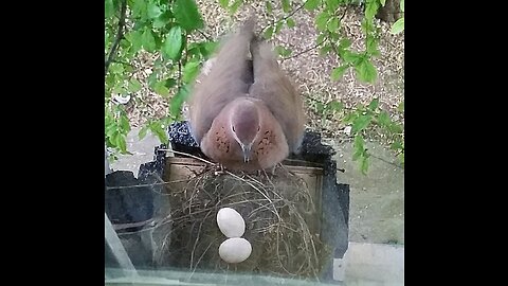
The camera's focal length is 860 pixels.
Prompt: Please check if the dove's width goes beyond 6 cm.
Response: yes

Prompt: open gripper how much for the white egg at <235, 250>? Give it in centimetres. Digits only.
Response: 2.0

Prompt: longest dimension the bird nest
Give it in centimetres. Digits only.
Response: 12.8

